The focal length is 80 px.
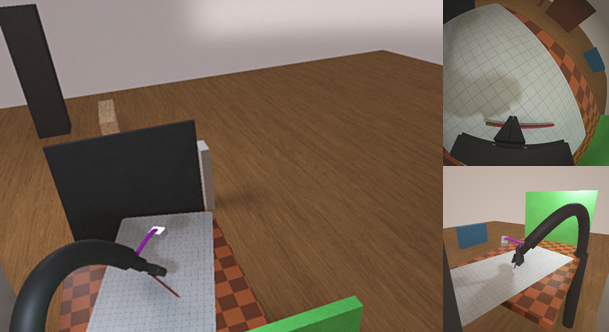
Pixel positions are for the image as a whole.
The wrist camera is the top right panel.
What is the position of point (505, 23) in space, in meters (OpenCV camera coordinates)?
(-0.051, -0.156, 0.147)

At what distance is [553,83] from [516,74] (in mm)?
87

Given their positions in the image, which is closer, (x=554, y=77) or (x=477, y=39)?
(x=477, y=39)

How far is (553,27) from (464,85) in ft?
6.011

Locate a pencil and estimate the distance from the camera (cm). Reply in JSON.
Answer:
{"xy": [521, 126], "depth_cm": 12.0}

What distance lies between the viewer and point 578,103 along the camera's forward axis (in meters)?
0.199

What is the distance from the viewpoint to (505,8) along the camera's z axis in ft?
0.520

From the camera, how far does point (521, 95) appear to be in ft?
0.443

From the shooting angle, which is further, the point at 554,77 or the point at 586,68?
the point at 586,68

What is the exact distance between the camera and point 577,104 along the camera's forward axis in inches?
7.69

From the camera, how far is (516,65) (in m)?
0.140

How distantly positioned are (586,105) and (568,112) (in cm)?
13.1

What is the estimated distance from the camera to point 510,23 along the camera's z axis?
15.2 cm

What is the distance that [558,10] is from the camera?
42.95 inches

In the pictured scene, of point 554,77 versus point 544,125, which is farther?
point 554,77

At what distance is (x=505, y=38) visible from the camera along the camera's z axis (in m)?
0.141

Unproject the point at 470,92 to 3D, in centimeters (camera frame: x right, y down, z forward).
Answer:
(-9.3, 1.7, 10.3)

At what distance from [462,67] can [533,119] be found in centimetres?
16.9
